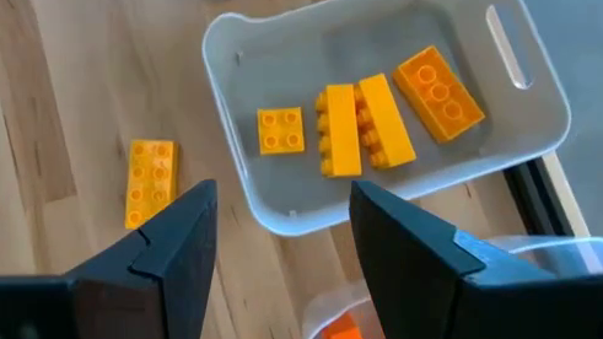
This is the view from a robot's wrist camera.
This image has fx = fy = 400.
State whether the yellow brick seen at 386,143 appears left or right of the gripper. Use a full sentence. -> To center on the yellow brick seen at 386,143, the arm must translate right.
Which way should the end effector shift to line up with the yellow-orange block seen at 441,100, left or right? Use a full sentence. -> Relative to the end effector, the yellow-orange block seen at 441,100 falls on the right.
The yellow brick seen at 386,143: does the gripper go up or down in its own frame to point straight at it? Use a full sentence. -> In the tool frame, the vertical direction toward the yellow brick seen at 386,143 is down.
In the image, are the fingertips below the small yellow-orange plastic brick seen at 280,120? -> Yes.
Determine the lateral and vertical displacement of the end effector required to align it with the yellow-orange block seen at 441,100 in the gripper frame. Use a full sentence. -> The in-plane displacement from the gripper axis to the yellow-orange block seen at 441,100 amounts to 127mm right and 26mm down.
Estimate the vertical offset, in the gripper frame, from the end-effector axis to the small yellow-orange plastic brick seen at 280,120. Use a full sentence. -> The up/down offset of the small yellow-orange plastic brick seen at 280,120 from the tool axis, in the gripper's own frame, is 42mm down.
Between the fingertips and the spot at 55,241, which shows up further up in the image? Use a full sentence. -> In the image, the fingertips appear further up.
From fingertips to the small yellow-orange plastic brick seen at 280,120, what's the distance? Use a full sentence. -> The Euclidean distance from the gripper fingertips to the small yellow-orange plastic brick seen at 280,120 is 185mm.
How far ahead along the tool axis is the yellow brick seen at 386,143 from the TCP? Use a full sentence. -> The forward offset of the yellow brick seen at 386,143 from the gripper's fingertips along the tool axis is 157mm.
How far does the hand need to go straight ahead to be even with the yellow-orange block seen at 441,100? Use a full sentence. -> Only counting the approach direction, the yellow-orange block seen at 441,100 is forward of the fingertip plane by 180mm.
